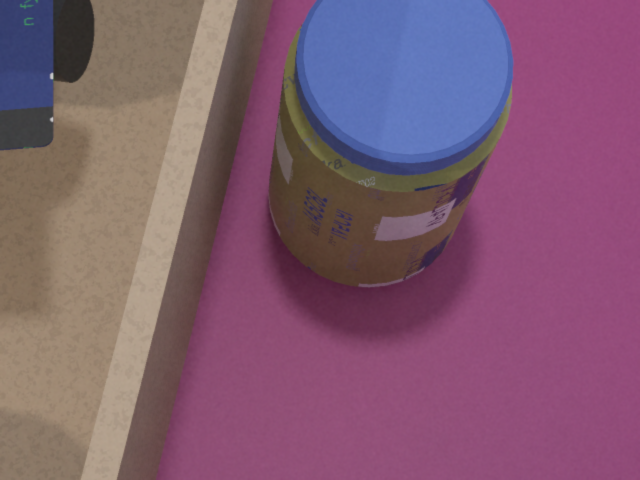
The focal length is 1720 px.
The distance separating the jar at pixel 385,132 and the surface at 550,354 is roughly 6.1 inches.
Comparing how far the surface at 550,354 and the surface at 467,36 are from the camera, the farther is the surface at 550,354.
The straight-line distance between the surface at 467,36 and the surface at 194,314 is 6.2 inches.
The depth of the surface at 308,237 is 23.5 inches.
